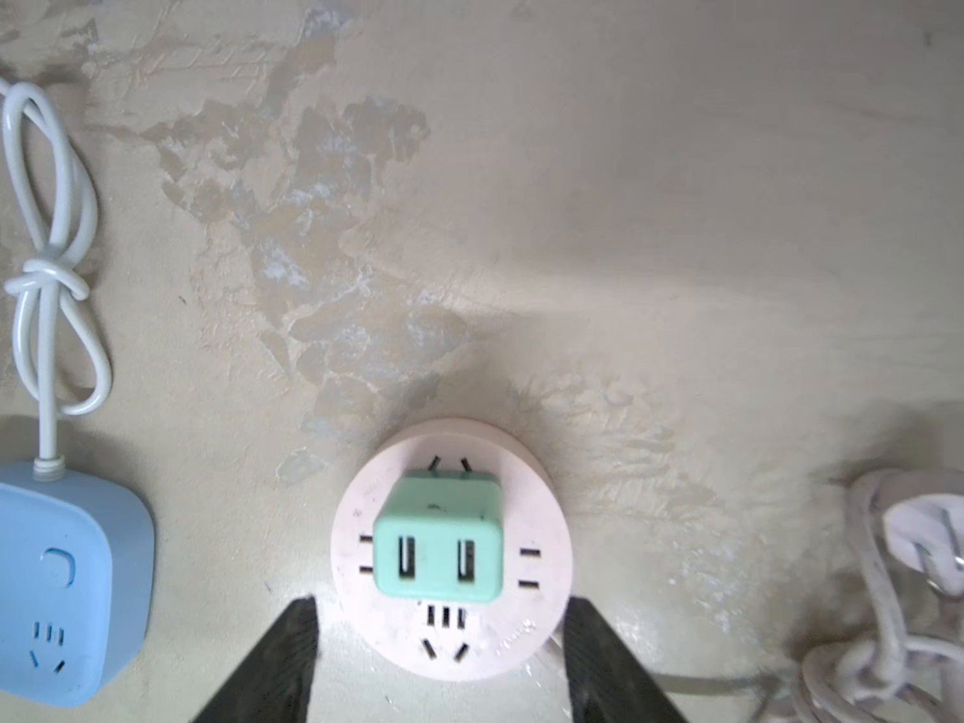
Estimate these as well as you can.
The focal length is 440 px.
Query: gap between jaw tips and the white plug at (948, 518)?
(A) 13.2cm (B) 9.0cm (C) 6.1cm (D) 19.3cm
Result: D
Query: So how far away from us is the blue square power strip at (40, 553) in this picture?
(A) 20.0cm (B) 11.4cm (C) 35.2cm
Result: A
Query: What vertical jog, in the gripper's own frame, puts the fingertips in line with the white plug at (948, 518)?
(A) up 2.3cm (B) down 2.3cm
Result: B
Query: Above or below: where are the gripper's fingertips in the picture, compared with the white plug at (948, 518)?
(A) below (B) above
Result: A
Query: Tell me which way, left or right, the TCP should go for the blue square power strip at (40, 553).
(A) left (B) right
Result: A
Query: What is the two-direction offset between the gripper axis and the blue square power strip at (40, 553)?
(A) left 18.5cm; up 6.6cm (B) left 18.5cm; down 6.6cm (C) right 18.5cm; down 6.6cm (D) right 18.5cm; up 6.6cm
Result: B
